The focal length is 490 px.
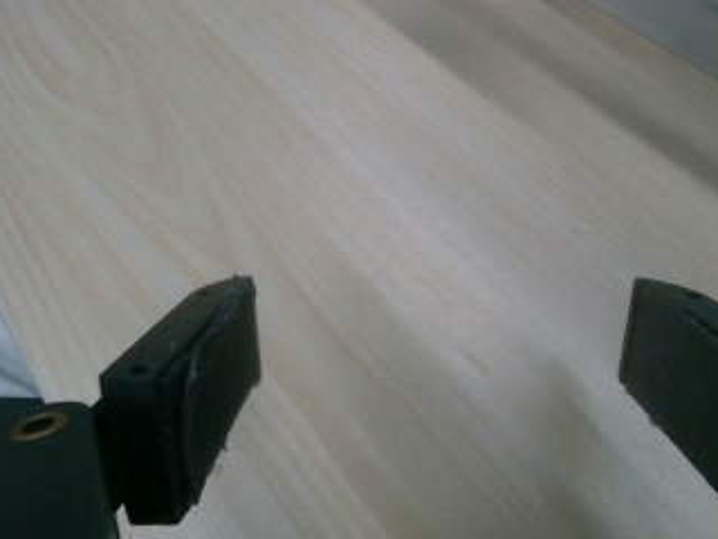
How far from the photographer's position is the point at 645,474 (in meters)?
0.11

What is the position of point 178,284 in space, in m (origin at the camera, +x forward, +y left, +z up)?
(0.147, 0.053, -0.004)

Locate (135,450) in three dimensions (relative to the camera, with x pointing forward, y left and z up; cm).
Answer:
(6.7, 3.0, -2.4)

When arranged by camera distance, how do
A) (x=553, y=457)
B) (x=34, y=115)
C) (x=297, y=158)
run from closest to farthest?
1. (x=553, y=457)
2. (x=297, y=158)
3. (x=34, y=115)

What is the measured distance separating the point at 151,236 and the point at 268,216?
3.7 centimetres

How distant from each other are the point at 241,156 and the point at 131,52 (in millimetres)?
69

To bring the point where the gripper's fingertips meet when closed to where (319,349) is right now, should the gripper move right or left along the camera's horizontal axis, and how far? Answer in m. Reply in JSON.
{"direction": "left", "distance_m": 0.027}

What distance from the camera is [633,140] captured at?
0.14 meters

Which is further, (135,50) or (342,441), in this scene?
(135,50)

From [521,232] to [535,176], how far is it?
0.78 inches

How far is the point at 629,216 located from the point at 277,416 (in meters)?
0.11

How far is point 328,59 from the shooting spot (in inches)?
6.80

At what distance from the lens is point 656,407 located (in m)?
0.08

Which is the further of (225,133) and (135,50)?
(135,50)

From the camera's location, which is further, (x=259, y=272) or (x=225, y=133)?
(x=225, y=133)

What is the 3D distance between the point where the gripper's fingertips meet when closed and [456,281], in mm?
27

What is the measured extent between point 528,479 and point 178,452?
8.3 centimetres

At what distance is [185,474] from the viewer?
0.229 ft

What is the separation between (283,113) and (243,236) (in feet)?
0.15

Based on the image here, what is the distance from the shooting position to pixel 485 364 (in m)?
0.12

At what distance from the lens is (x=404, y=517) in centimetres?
11.4

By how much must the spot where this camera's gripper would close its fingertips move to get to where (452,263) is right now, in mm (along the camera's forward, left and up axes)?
(26, -10, 10)

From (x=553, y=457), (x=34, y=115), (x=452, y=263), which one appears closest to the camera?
(x=553, y=457)

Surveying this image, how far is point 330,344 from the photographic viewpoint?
13.3 centimetres

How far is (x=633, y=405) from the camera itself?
0.12 m

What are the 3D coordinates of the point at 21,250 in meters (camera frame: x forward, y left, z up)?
(0.159, 0.105, 0.006)

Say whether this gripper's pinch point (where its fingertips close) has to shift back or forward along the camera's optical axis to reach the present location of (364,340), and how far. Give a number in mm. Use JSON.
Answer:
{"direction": "forward", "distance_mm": 21}
